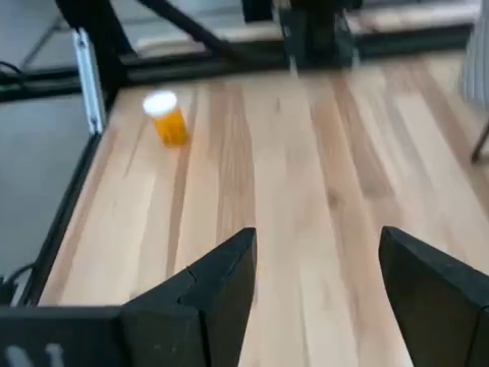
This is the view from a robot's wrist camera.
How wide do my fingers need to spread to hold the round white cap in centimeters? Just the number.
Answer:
4.5
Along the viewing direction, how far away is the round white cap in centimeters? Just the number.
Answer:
44.7
